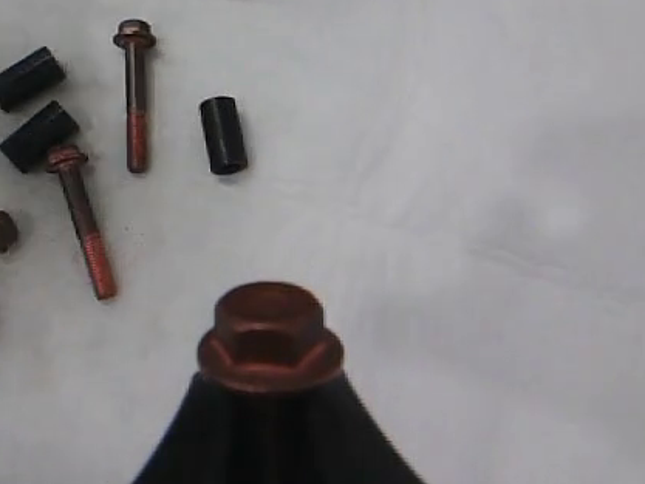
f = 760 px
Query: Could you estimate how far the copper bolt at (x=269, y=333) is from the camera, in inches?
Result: The copper bolt at (x=269, y=333) sits about 4.0in away.
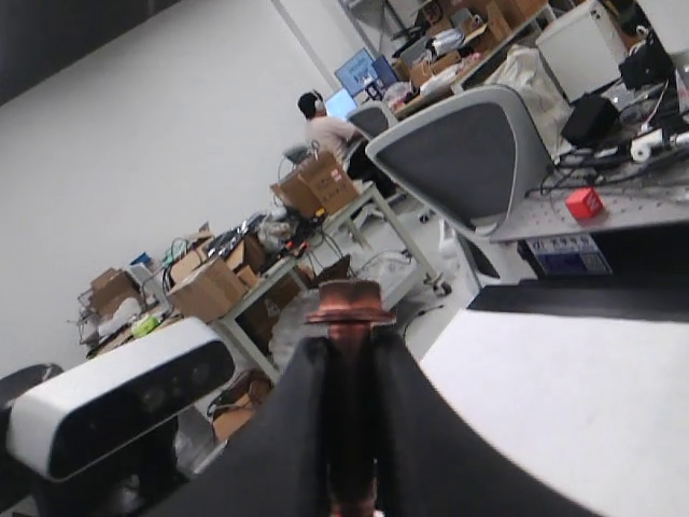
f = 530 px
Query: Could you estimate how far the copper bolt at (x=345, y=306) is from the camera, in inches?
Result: The copper bolt at (x=345, y=306) sits about 4.4in away.
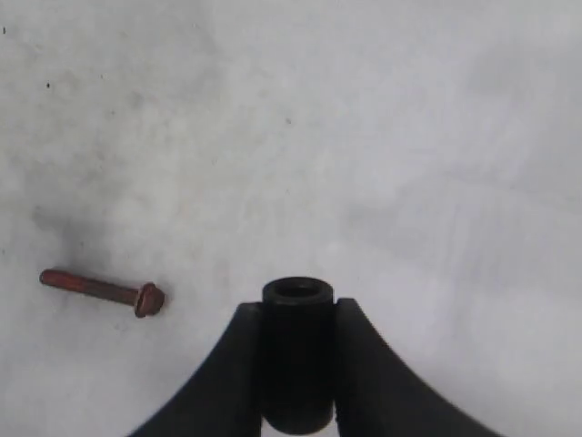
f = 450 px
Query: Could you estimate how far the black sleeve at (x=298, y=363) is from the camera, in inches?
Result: The black sleeve at (x=298, y=363) sits about 4.0in away.
